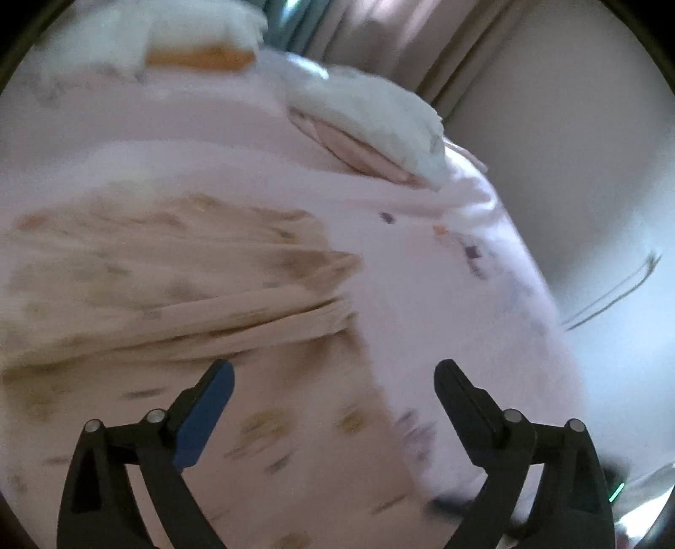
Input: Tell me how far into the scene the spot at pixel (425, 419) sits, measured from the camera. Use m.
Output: 0.201
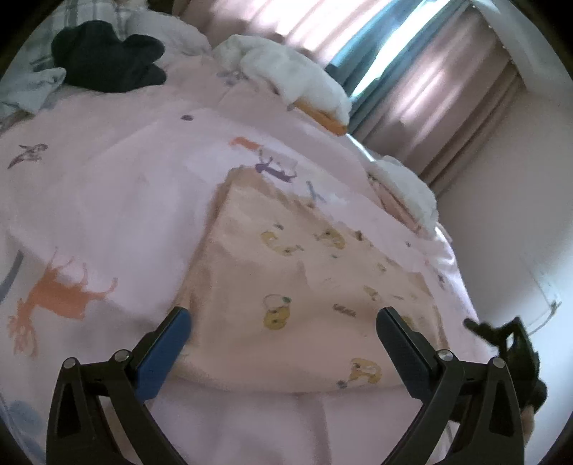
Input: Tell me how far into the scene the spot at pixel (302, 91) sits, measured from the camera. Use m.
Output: 0.515
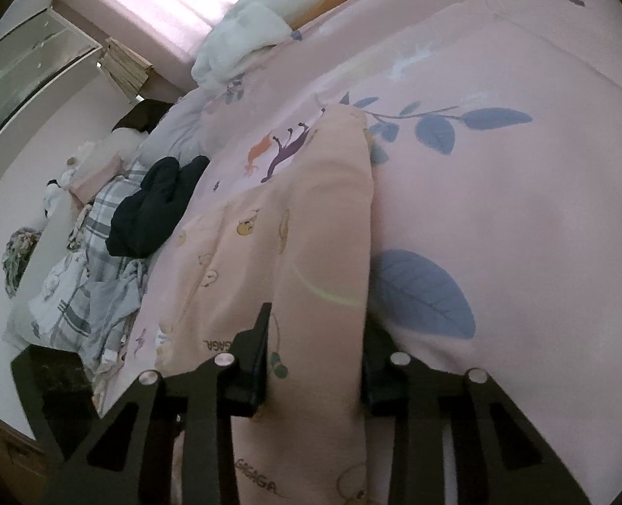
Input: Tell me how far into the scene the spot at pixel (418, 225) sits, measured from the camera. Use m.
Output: 0.097
